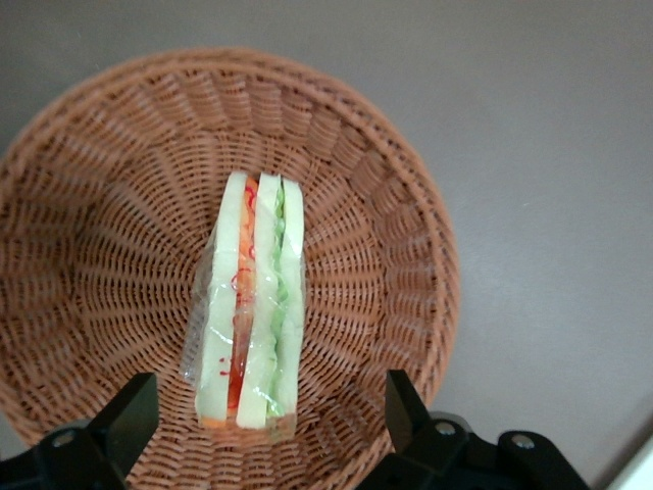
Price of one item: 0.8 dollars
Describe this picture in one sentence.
A wrapped sandwich with white bread sits in a round brown woven basket on a grey surface, with two black gripper fingers at the bottom edge.
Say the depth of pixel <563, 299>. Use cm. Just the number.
31.4
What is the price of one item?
One item costs 0.8 dollars.
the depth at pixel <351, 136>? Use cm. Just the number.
24.8
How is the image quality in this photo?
The photo is a little soft and grainy, but the main objects are easy to make out.
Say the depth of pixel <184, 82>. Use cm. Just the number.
23.7
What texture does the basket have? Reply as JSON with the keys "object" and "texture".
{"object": "basket", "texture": "woven"}
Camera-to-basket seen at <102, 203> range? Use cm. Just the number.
27.2
